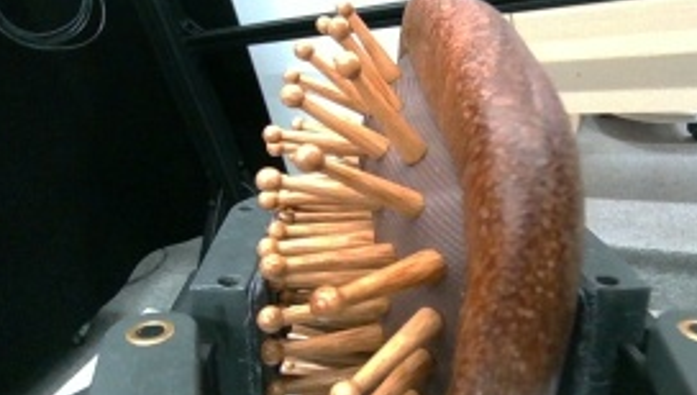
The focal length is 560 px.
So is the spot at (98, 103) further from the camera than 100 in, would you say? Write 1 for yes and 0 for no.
0
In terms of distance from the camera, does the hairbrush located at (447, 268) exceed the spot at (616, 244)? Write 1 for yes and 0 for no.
0
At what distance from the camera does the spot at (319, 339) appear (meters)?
0.086 m
